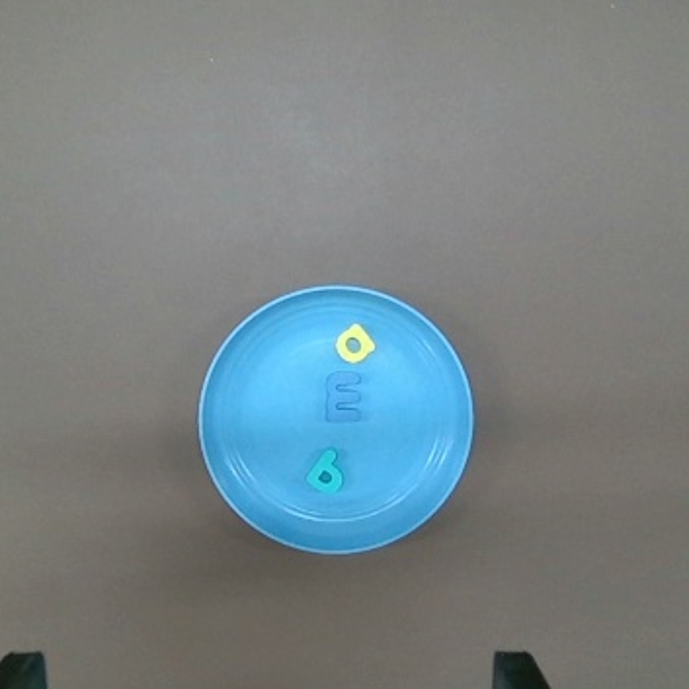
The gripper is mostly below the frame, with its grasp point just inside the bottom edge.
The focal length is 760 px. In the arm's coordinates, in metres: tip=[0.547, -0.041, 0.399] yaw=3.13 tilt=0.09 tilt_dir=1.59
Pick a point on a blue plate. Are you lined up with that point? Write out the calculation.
Blue plate: pixel (338, 414)
Spot straight below the gripper: (304, 369)
Error right in the image ≈ 0.024 m
Error up in the image ≈ -0.034 m
Image right, in the arm's axes = (cos(yaw), sin(yaw)) = (cos(3.13), sin(3.13)) = (-1.000, 0.012)
Image up, in the arm's axes = (-sin(yaw), cos(yaw)) = (-0.012, -1.000)
Move = error right × image right + error up × image up = 0.024 × (-1.000, 0.012) + (-0.034) × (-0.012, -1.000) = (-0.024, 0.034) m
Target = tip + move = (0.547, -0.041) + (-0.024, 0.034) = (0.523, -0.007) m
Length of the move = √((-0.024)² + 0.034²) = 0.042 m
Lined up (within 0.02 m)? 0.042 ≥ 0.02, so no
